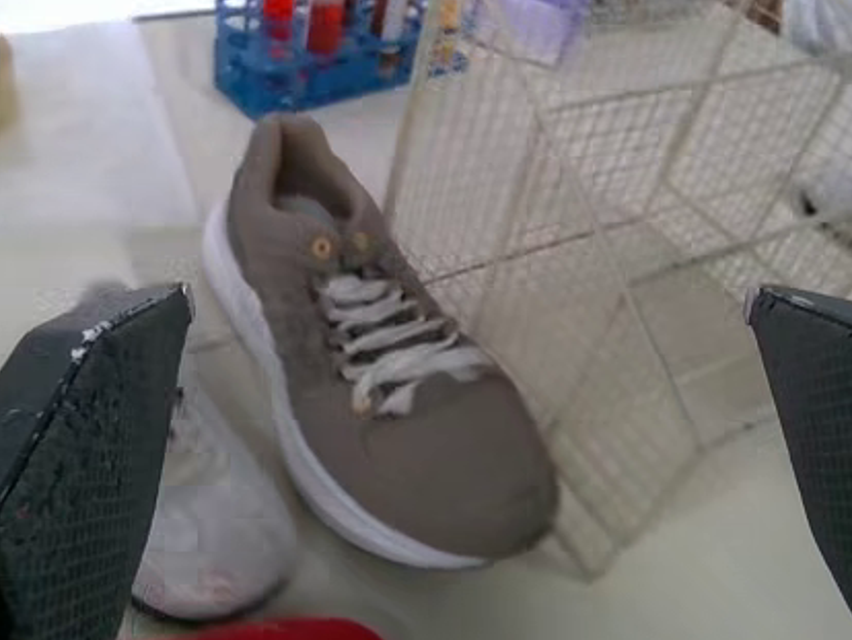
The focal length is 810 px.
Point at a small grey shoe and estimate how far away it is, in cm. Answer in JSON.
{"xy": [410, 441], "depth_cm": 34.4}
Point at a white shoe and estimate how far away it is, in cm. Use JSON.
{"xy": [219, 552], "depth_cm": 31.4}
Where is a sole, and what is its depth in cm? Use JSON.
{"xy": [328, 501], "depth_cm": 34.2}
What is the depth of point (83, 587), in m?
0.07
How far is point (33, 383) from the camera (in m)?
0.07
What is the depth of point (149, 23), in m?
0.68
